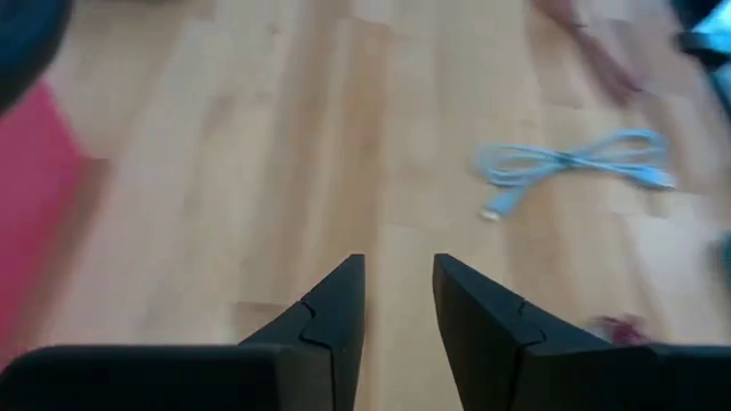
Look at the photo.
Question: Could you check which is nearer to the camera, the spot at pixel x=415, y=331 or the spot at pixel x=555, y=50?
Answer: spot at pixel x=415, y=331

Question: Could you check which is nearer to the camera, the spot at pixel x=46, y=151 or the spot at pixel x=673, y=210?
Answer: spot at pixel x=46, y=151

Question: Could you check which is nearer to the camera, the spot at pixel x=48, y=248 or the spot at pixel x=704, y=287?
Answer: spot at pixel x=48, y=248

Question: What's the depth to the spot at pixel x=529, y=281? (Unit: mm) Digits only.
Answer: 240

